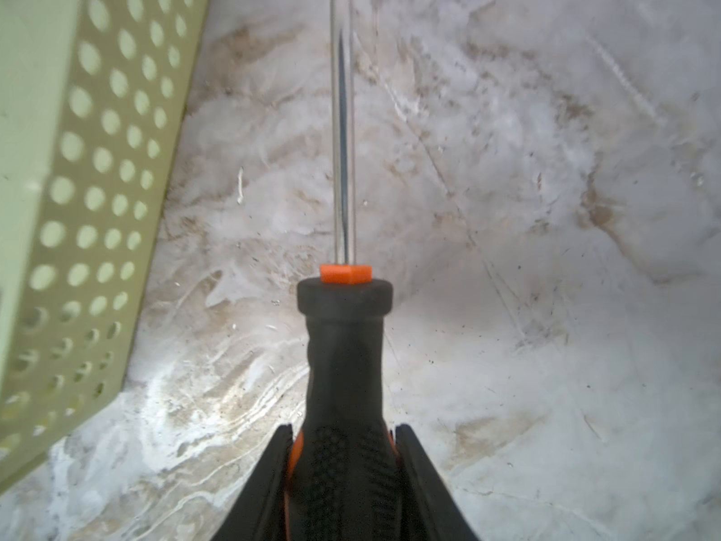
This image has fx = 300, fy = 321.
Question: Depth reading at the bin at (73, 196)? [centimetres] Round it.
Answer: 11 cm

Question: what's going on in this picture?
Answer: a black and orange handled screwdriver with a metal shaft is held between dark gripper fingers over a marbled surface, with a light green perforated basket on the left.

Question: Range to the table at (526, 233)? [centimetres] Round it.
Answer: 19 cm

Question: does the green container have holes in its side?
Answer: yes, its side is covered in rows of holes.

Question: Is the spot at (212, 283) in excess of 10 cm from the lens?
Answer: Yes

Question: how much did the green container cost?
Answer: i can't tell what it cost from a photo.

